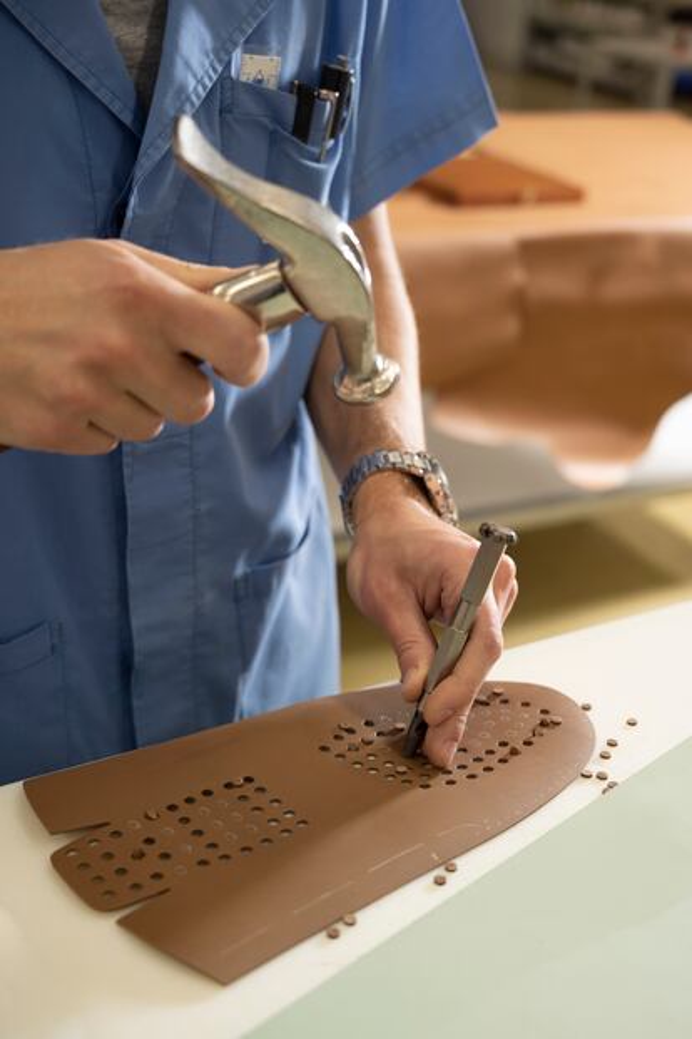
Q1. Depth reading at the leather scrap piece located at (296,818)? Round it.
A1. Looks like 42 inches.

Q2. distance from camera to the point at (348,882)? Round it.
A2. I'd say 41 inches.

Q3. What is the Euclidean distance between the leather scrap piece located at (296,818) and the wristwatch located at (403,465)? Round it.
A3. ~10 inches

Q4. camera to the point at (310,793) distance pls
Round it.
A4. Close to 43 inches.

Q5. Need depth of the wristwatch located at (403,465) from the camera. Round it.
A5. Looks like 48 inches.

